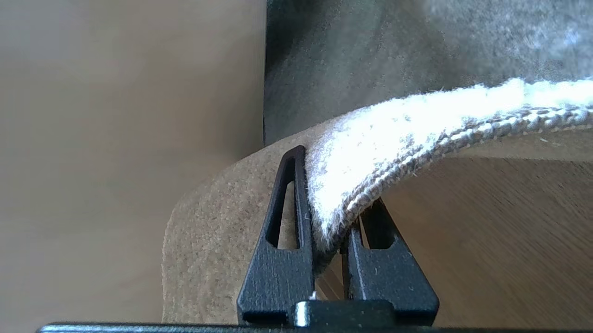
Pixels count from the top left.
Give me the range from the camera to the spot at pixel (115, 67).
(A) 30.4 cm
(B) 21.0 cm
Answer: B
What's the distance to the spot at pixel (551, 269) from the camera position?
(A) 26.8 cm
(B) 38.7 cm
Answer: A
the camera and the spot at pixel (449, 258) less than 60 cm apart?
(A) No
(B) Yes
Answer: B
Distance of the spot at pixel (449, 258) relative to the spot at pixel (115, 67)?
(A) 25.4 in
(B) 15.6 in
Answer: B
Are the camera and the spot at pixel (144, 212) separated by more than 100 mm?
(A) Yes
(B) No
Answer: A
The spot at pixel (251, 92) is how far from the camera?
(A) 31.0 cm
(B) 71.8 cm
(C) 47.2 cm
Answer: A
